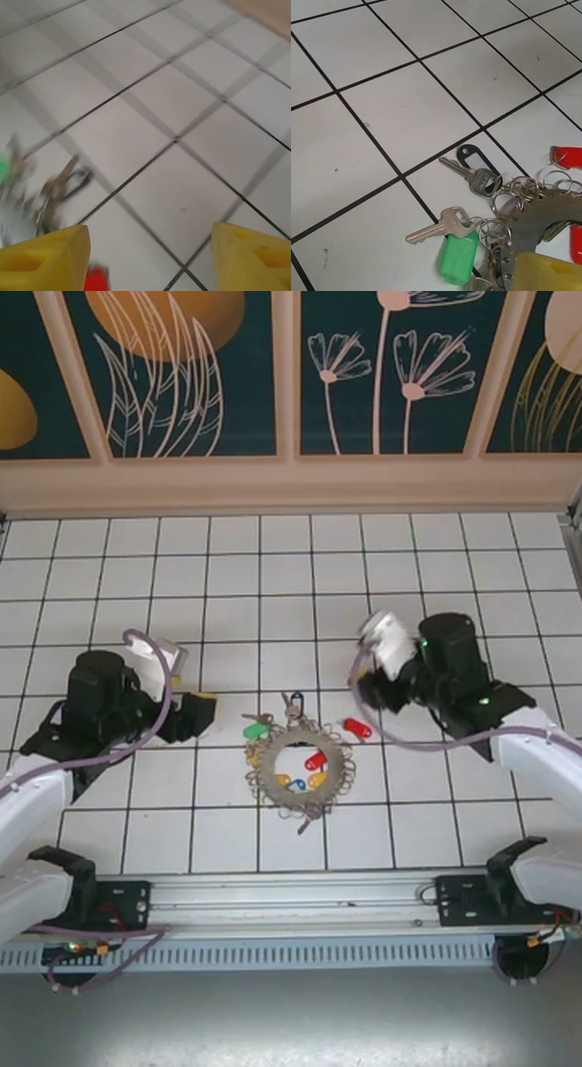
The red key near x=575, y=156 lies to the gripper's right.
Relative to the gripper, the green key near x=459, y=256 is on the right.
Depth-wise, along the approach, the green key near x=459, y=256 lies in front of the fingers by 99mm.
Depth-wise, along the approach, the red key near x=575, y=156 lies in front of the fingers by 197mm.
